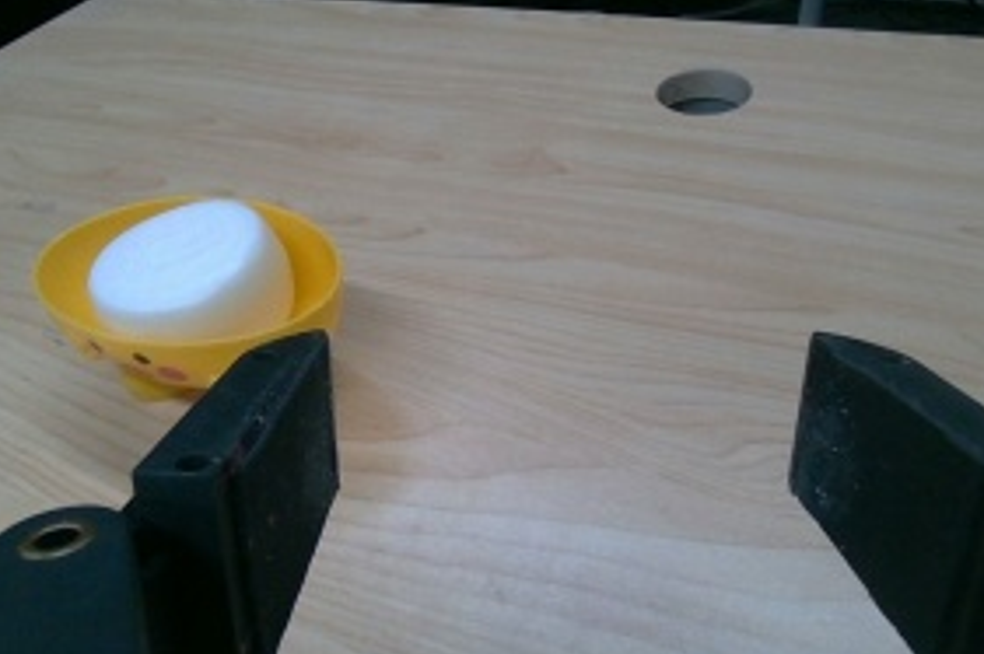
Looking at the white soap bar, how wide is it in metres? 0.063 m
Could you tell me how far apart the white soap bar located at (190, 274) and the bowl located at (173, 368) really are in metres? 0.032 m
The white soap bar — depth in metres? 0.249 m
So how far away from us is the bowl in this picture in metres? 0.249 m
